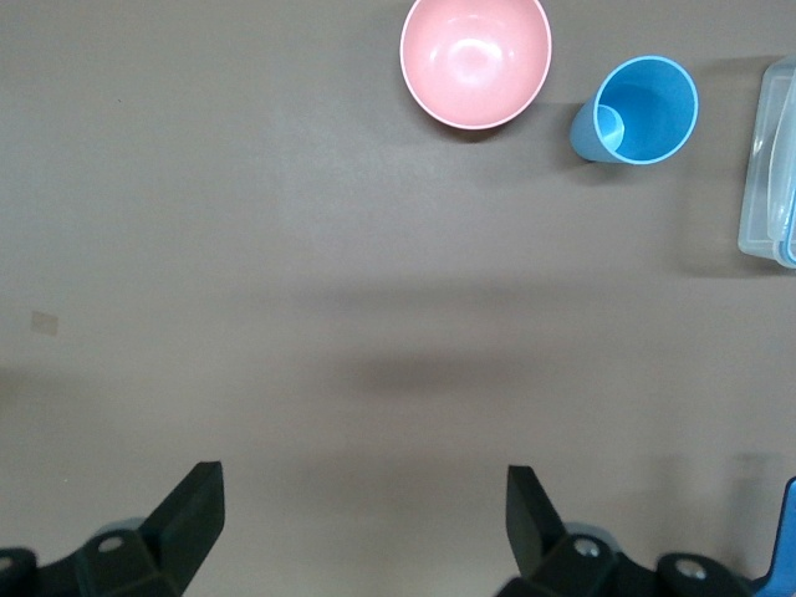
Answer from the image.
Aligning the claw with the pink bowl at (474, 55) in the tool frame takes 8 centimeters to the right and 26 centimeters up.
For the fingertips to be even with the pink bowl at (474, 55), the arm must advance 33 centimeters.
